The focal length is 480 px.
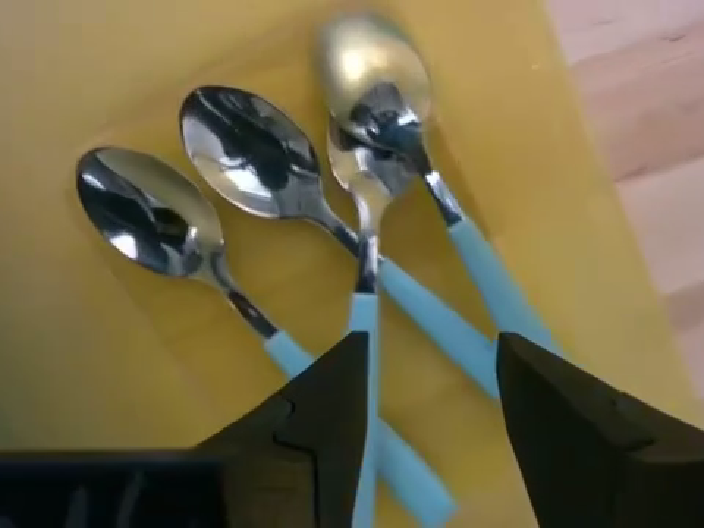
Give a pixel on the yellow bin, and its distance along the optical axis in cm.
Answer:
(50, 383), 15.4 cm

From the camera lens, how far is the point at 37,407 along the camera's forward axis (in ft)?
0.509

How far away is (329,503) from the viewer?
0.067m

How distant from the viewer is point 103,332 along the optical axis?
0.497 ft

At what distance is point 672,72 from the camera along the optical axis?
0.144m

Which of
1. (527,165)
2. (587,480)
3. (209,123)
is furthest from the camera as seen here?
(527,165)

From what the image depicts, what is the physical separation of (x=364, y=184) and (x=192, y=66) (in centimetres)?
5.8

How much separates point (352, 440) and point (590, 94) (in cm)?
12.9

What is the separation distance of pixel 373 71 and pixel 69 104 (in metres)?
0.084

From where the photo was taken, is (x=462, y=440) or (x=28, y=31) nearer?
(x=28, y=31)

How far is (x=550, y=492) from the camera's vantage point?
0.075 m

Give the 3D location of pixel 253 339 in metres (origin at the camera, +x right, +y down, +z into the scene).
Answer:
(-0.031, 0.024, 0.155)

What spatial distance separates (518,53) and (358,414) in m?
0.117

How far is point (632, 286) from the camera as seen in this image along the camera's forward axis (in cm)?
15.8

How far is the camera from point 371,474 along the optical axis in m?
0.158

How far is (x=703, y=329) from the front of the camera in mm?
164

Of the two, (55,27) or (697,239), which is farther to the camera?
(697,239)

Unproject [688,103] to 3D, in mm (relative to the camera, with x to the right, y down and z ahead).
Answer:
(111, -53, 147)
